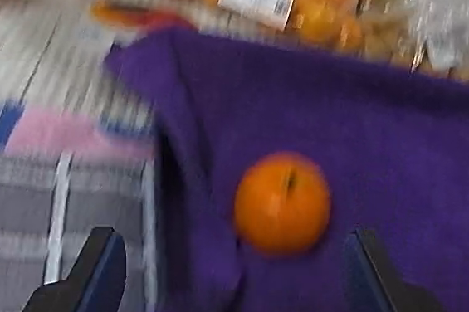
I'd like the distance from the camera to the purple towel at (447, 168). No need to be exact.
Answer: That's 0.31 metres.
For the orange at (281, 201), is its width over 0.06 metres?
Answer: no
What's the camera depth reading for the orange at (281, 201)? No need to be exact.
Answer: It's roughly 0.21 metres from the lens.
